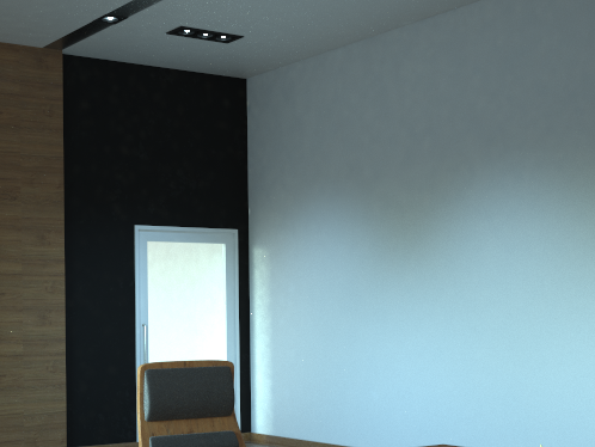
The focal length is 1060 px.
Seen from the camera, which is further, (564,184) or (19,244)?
(19,244)

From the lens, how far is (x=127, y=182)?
1001cm

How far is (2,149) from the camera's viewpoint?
9.14 meters

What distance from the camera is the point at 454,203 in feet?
28.5

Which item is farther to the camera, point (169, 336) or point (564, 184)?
point (169, 336)

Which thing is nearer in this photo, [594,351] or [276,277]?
[594,351]

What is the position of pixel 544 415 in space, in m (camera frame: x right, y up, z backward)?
(1.79, -1.41, -7.88)

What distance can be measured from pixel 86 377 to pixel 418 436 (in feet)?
10.0

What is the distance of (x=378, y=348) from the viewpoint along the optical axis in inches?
365

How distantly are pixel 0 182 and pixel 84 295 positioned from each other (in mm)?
1314

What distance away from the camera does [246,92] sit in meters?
11.0

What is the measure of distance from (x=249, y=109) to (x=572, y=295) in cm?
435

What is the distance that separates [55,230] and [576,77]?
454 centimetres

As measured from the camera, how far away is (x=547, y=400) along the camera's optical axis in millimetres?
7862

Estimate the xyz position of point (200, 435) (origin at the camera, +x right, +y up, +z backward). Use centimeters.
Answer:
(-35, -76, -375)

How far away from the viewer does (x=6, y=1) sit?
8.07 metres

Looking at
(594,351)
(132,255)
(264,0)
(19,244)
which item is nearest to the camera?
(594,351)

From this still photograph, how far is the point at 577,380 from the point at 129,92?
16.2 ft

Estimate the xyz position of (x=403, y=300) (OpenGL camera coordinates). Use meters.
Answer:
(0.89, -0.66, -9.07)

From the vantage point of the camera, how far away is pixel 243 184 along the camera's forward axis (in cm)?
1085

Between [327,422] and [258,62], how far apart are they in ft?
11.4

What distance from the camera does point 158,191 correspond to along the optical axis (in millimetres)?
10219

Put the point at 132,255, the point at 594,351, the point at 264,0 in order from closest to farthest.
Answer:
1. the point at 594,351
2. the point at 264,0
3. the point at 132,255
